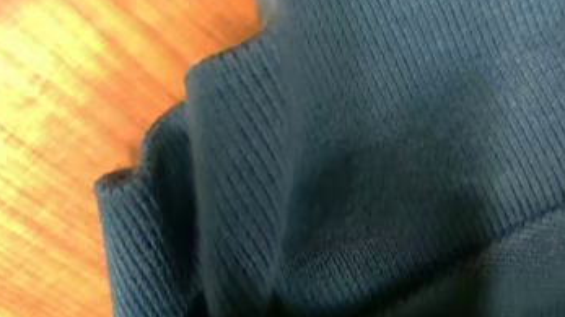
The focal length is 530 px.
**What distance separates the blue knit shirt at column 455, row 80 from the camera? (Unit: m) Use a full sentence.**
The blue knit shirt at column 455, row 80 lies at roughly 0.101 m from the camera.

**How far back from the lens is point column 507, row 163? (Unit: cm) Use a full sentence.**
Along the camera's viewing axis, point column 507, row 163 is 10.7 cm out.

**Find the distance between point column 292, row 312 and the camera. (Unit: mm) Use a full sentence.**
The distance from the camera to point column 292, row 312 is 106 mm.

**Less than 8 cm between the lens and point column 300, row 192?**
No.

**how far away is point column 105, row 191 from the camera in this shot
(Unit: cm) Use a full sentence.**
The z-distance from the camera to point column 105, row 191 is 8.9 cm.

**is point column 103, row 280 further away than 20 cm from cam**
No.

